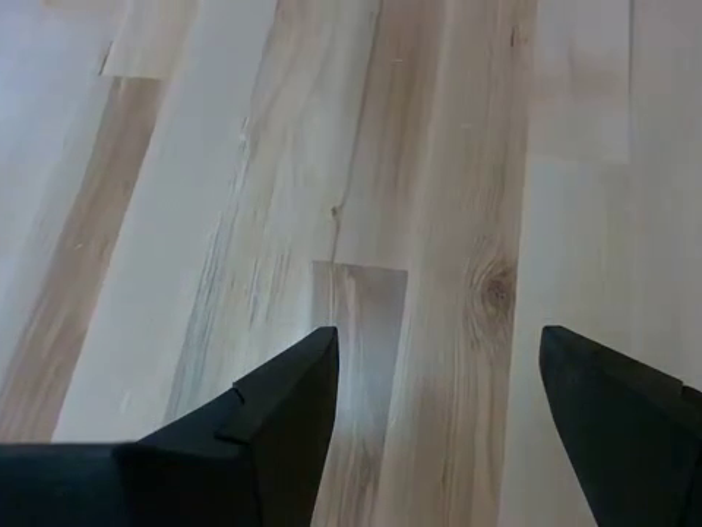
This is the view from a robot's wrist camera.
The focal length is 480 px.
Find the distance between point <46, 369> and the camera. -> ~206mm
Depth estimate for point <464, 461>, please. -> ~168mm
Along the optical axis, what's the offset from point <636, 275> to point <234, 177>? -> ~43mm
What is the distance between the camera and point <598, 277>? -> ~179mm
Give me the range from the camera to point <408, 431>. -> ~174mm
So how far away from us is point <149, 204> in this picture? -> ~223mm
